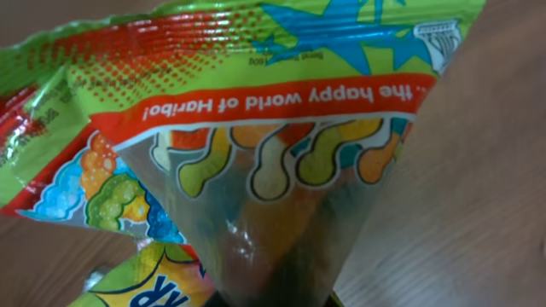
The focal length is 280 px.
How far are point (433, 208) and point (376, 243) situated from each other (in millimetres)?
92

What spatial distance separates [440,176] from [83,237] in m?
0.586

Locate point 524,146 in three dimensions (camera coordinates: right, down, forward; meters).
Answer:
(0.338, -0.008, 0.365)

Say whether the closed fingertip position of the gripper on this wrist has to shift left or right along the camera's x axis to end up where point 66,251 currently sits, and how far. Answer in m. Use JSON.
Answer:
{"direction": "left", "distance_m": 0.363}

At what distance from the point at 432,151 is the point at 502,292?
0.206m

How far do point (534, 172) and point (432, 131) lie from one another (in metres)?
0.136

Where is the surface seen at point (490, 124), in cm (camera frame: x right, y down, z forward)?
(30.0, -3.9, 37.3)

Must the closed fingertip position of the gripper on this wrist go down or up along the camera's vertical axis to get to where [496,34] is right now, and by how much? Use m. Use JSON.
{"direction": "up", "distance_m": 0.197}

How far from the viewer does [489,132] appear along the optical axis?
0.373 m

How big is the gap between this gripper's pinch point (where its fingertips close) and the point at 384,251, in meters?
0.356

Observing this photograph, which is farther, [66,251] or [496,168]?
[66,251]

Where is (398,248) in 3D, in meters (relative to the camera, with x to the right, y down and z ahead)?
(0.182, 0.136, 0.390)

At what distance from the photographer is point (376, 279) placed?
0.394 m

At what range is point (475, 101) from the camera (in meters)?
0.378

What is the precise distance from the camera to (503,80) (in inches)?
14.66

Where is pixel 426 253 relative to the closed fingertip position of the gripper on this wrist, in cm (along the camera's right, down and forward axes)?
(21.7, 10.6, 28.8)

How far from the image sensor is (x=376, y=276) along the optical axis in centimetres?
39.4

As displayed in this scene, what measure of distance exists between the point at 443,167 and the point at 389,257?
14.8 centimetres

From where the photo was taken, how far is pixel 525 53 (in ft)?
1.210

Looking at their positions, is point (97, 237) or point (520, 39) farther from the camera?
point (97, 237)

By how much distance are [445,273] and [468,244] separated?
0.166ft

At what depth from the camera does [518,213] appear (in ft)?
1.193

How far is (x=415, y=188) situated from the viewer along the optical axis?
0.386m

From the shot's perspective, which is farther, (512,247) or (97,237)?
(97,237)

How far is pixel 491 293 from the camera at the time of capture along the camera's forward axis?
367mm
